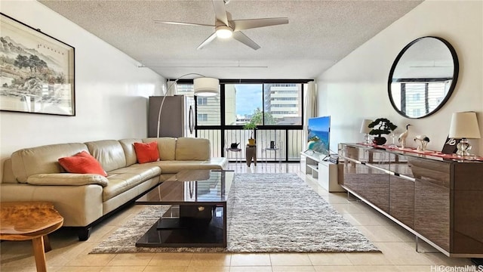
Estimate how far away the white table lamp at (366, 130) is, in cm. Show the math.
Edge pixels: (367, 118), (363, 142)
Physical size: about 34.4 cm
Size in the image = sqrt((367 - 363)^2 + (142 - 118)^2) = 24 px
Focal length: about 260 px
Distance from the camera = focal length * physical size / size in the image = 260 * 34.4 / 24 = 372.7 cm
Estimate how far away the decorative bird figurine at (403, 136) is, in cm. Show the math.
Edge pixels: (408, 123), (402, 148)
Physical size: about 28.3 cm
Size in the image = sqrt((408 - 402)^2 + (148 - 123)^2) = 26 px
Distance from the camera = focal length * physical size / size in the image = 260 * 28.3 / 26 = 283.0 cm
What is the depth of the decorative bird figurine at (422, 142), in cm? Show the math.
Edge pixels: (414, 140), (429, 140)
Physical size: about 15.7 cm
Size in the image = 429 - 414 = 15 px
Distance from the camera = focal length * physical size / size in the image = 260 * 15.7 / 15 = 272.1 cm
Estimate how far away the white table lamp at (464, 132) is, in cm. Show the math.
Edge pixels: (464, 111), (464, 155)
Physical size: about 35.2 cm
Size in the image = 155 - 111 = 44 px
Distance from the camera = focal length * physical size / size in the image = 260 * 35.2 / 44 = 208.0 cm
